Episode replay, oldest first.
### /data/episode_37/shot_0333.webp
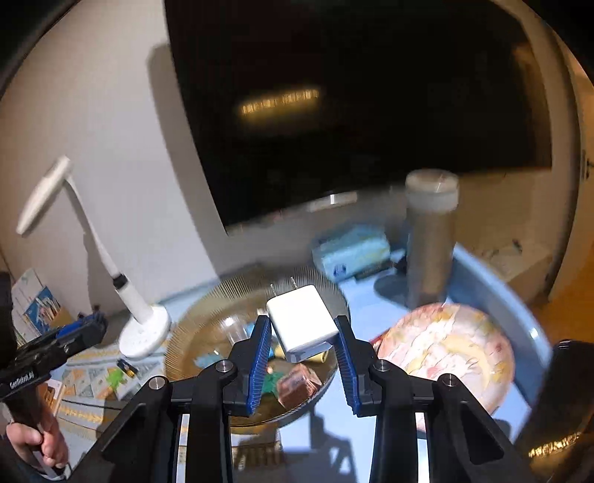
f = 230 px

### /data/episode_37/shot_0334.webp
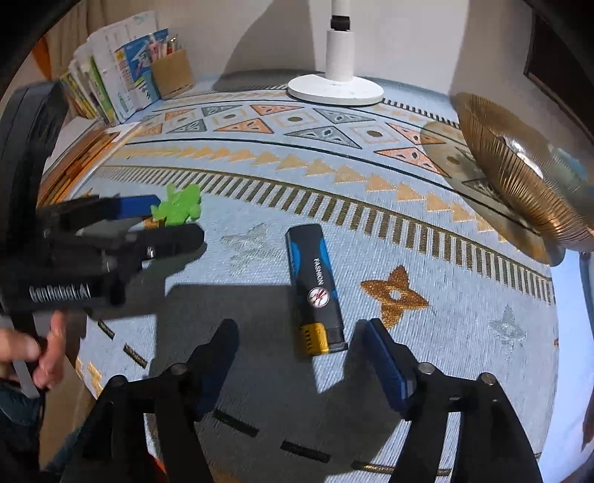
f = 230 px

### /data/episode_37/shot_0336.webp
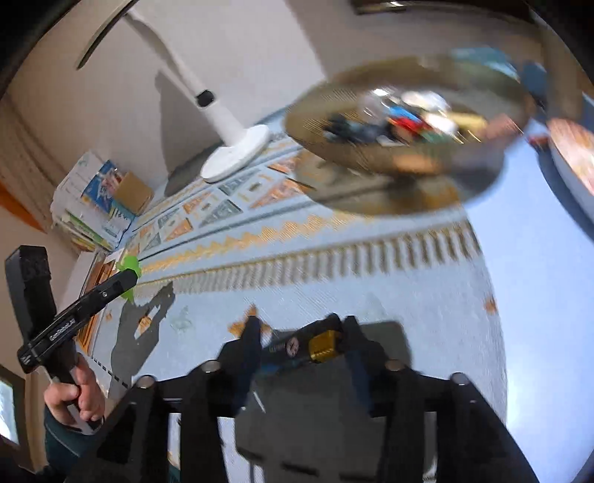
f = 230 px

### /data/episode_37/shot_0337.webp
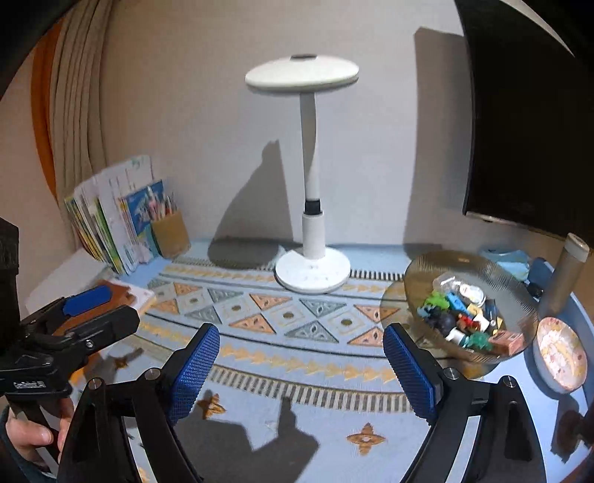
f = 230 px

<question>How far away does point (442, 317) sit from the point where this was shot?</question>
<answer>29.1 cm.</answer>
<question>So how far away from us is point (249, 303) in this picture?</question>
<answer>Close to 41.5 cm.</answer>
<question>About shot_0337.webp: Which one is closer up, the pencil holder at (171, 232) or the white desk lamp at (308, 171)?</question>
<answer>The white desk lamp is in front.</answer>
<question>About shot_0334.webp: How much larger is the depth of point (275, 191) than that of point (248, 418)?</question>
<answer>Point (275, 191) is 7.9 cm farther back.</answer>
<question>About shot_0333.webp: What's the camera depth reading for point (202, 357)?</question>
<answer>31.2 cm.</answer>
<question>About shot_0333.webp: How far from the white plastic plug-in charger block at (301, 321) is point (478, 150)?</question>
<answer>Straight line: 47.1 cm.</answer>
